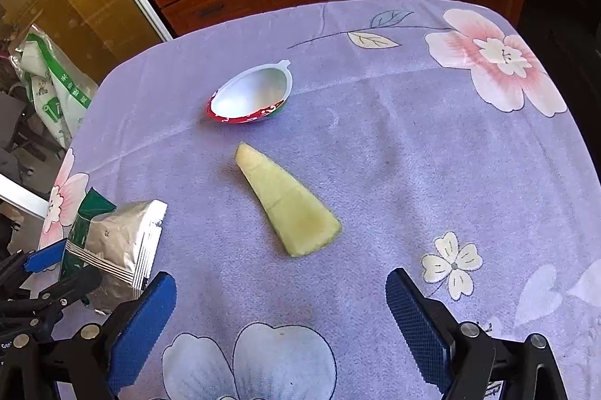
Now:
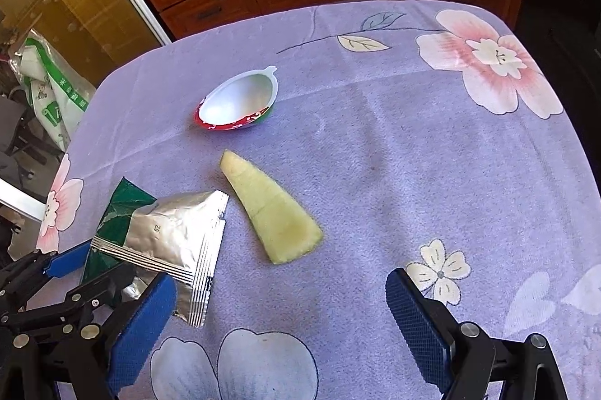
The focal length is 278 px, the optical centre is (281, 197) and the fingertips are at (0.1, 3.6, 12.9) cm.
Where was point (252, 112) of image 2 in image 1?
[266, 106]
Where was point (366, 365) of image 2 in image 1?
[384, 356]
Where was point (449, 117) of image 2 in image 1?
[458, 114]
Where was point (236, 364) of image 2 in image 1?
[253, 359]
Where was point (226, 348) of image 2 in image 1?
[242, 343]
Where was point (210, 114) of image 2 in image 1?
[222, 107]
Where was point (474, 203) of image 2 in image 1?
[484, 197]
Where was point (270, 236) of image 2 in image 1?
[287, 228]
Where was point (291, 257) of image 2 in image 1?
[309, 250]
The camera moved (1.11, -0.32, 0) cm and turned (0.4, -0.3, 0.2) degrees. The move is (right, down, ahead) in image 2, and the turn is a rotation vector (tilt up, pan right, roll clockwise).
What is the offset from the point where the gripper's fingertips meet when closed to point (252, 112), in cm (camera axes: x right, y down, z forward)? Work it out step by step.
Same point in image 1: (266, 106)
Lens distortion: small
Without the rotation = (266, 106) rotated by (-0.4, 0.3, -0.2) degrees = (267, 108)
Disparity in x = 267 - 252 = 15 px
Pixels from centre = 267 - 281 = -14 px
Depth = (focal length × move right - pixels from centre × move ahead) / disparity = (278 × 1.11 - (-14) × 0) / 15 = (308.58 - 0) / 15 = 308.58 / 15 = 20.6 cm
Right of the camera ≈ -2.3 cm
Down from the camera ≈ -6.5 cm
From the fingertips = (right, down, depth) - fingertips = (-2.3, -6.5, 20.6) - (0.1, 3.6, 12.9) = (-2.4, -10.1, 7.7) cm
Between the fingers? no
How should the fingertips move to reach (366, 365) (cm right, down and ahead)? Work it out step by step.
Same point in image 1: (384, 356)
Lens distortion: too large to triangulate
Depth by eye ≈ 12.6 cm
Right of the camera ≈ 4.6 cm
Down from the camera ≈ 9.1 cm
From the fingertips = (right, down, depth) - fingertips = (4.6, 9.1, 12.6) - (0.1, 3.6, 12.9) = (4.5, 5.5, -0.3) cm
Between the fingers? no
